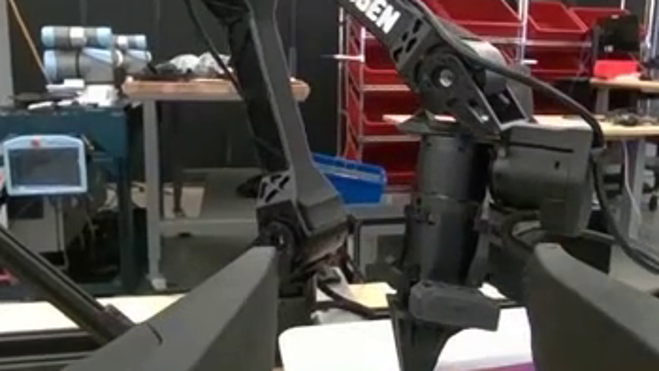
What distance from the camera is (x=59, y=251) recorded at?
8.889 ft

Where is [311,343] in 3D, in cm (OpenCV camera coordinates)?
(-1.5, 13.4, 52.2)

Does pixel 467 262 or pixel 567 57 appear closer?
pixel 467 262

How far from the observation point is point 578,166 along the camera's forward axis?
41.5 cm

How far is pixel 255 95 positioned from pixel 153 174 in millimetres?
2327

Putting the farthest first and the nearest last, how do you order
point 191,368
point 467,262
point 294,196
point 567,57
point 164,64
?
point 567,57 → point 164,64 → point 294,196 → point 467,262 → point 191,368

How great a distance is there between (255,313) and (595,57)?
445.1cm

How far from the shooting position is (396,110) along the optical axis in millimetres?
3825

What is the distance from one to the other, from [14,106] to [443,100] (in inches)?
107.64

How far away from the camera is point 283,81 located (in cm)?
55.4

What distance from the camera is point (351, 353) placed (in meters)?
0.516

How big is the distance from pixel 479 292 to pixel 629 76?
12.558ft

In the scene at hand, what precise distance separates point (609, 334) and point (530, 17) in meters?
4.409

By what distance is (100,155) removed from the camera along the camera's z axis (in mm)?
2702

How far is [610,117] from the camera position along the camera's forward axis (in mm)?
3556

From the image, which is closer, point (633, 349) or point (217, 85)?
point (633, 349)

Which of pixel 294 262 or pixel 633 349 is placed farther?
pixel 294 262

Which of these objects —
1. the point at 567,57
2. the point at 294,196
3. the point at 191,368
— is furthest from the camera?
the point at 567,57

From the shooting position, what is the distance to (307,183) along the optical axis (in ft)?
1.805

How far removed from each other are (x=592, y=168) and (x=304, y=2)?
3.773 metres

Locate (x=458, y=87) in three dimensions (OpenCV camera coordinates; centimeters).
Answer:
(9.3, -7.1, 43.5)

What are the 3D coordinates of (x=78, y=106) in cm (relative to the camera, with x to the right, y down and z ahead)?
(-111.0, -35.0, 268.2)

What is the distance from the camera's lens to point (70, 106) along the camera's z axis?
2680 millimetres
